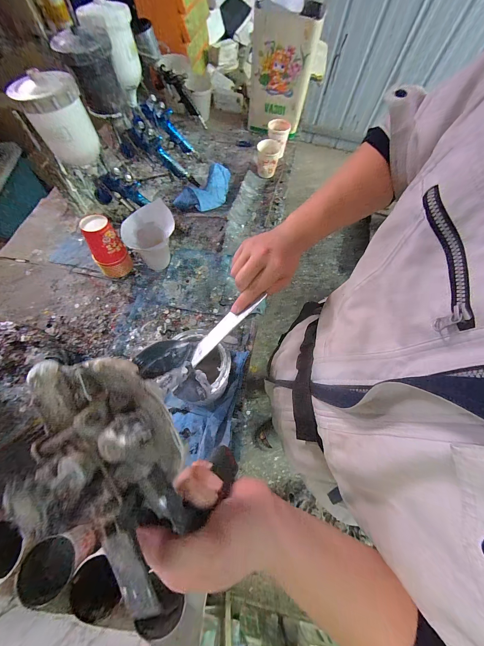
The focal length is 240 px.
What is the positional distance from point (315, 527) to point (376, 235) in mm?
320

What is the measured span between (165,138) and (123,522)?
0.885 m

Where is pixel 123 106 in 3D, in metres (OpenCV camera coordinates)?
(-0.256, -0.470, 0.508)

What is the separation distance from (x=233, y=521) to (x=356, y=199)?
44.8cm

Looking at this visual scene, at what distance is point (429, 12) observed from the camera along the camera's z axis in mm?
1055

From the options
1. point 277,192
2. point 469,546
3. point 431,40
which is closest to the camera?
point 469,546

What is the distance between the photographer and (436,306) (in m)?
0.210

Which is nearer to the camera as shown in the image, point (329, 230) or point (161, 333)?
point (329, 230)

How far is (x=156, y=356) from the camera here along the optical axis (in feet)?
0.935

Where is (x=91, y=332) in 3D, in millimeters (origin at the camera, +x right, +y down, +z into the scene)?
(-327, 19, 522)

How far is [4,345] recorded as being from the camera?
0.418m

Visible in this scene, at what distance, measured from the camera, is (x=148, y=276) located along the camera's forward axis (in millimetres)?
587

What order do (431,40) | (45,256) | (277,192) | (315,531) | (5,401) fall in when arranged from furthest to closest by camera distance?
(431,40) → (277,192) → (45,256) → (5,401) → (315,531)

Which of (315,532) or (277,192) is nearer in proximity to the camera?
(315,532)

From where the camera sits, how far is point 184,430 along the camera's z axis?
1.540 ft

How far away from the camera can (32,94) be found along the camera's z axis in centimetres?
36.1

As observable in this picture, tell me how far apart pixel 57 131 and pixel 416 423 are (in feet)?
2.105

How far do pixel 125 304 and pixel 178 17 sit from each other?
951 mm

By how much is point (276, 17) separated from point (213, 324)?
32.87 inches

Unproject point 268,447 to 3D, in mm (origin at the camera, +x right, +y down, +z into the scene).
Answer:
(138, 653, 1278)

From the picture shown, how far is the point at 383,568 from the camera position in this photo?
0.241 m

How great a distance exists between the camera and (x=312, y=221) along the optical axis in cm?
39.3

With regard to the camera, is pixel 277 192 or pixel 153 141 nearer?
pixel 153 141
